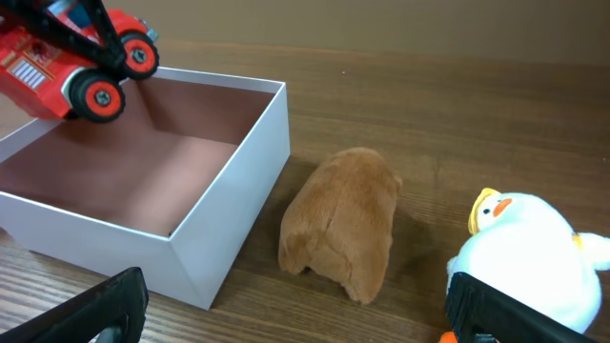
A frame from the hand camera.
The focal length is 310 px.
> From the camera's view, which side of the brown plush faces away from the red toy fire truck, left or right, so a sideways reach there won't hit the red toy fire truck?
Right
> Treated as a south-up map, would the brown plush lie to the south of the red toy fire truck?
No
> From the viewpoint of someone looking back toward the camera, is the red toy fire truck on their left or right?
Right
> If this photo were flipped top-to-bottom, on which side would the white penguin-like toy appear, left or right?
Right
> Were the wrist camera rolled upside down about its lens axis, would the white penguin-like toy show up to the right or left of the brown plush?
Left
